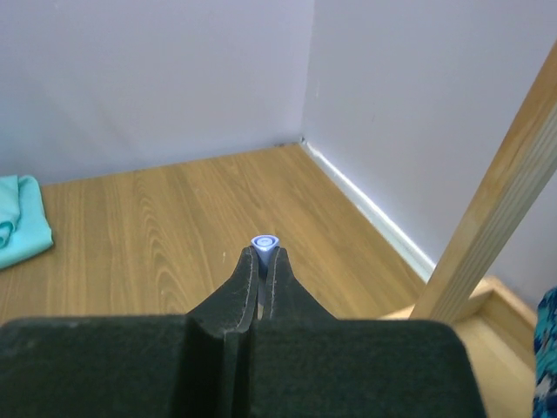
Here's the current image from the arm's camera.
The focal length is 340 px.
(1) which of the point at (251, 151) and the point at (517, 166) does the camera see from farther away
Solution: The point at (251, 151)
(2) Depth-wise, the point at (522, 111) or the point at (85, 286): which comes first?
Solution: The point at (522, 111)
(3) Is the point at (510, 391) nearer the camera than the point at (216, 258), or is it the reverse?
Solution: The point at (510, 391)
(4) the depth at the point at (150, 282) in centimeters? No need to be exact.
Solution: About 42 cm
